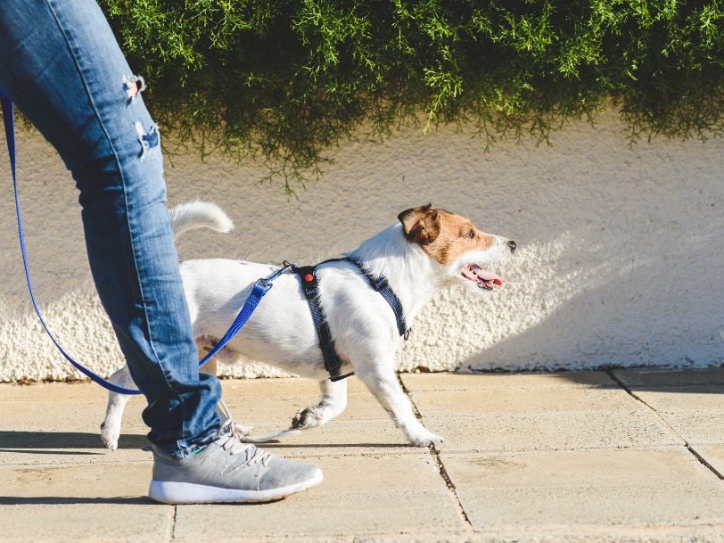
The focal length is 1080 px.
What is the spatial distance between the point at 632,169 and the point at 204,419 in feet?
9.14

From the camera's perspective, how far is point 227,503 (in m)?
3.11

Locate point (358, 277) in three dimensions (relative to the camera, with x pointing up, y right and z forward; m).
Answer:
(-0.02, -0.01, 4.01)

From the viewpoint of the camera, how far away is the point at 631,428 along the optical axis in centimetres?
413

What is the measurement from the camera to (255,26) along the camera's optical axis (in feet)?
14.6

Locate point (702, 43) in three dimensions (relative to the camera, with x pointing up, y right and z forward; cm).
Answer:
(96, 143, 459)

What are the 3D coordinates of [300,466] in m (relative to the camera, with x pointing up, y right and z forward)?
(-0.58, -0.18, 3.20)

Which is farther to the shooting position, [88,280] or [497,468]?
[88,280]

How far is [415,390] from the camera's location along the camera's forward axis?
482cm

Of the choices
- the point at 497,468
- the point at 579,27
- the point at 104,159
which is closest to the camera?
the point at 104,159

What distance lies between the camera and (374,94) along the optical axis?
15.8 feet

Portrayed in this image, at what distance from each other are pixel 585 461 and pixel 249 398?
65.3 inches

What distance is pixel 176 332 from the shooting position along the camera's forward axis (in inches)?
113

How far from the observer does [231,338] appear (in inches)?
147

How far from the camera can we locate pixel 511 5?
456cm

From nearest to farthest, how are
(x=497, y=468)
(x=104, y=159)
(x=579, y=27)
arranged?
1. (x=104, y=159)
2. (x=497, y=468)
3. (x=579, y=27)

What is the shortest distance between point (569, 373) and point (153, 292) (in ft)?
9.24

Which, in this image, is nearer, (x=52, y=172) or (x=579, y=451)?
(x=579, y=451)

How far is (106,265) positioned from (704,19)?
291cm

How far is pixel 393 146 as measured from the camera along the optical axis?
4940 millimetres

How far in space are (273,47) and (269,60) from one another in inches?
2.3

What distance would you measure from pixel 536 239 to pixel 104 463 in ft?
7.60

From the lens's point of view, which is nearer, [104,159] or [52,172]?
[104,159]
